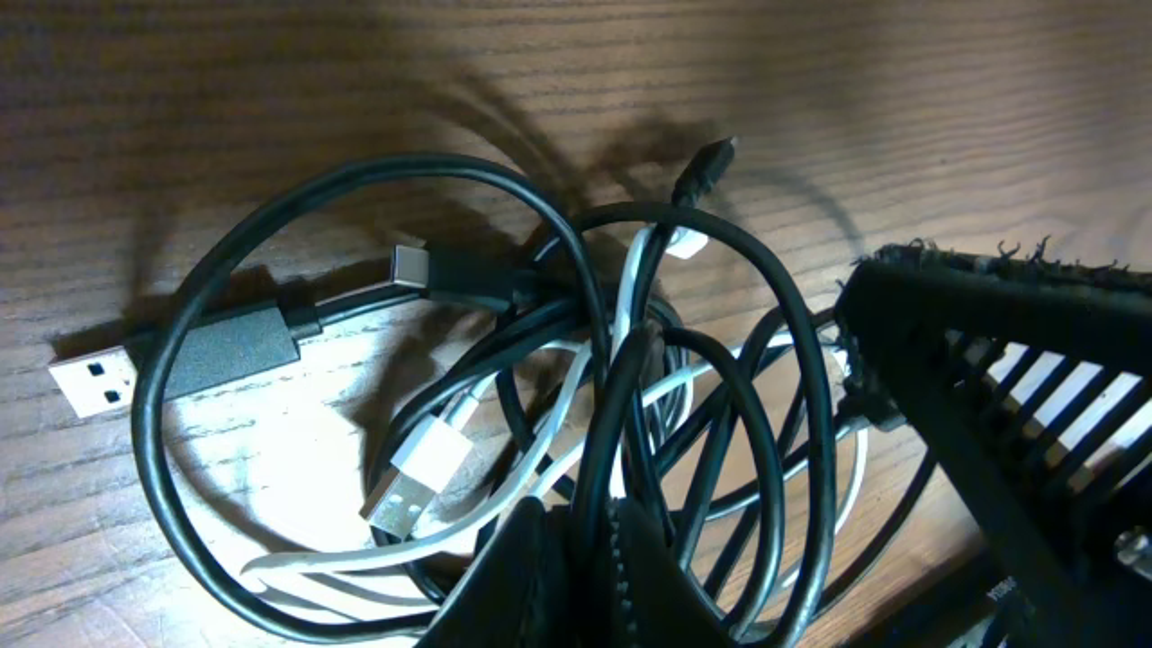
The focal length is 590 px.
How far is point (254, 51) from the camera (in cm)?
10.6
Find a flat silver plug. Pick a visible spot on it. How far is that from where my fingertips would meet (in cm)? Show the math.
Where the fingertips would meet: pixel (574, 532), depth: about 9.5 cm
Flat silver plug: pixel (90, 380), depth: about 10.8 cm
Forward = object depth - fingertip depth = 10.8 - 9.5 = 1.3 cm
Right of the fingertips: about -9.1 cm
Down from the fingertips: about -2.3 cm
Total distance = sqrt(forward^2 + right^2 + down^2) = sqrt(1.3^2 + (-9.1)^2 + (-2.3)^2) = 9.5 cm
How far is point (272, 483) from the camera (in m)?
0.134
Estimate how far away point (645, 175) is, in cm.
15.5
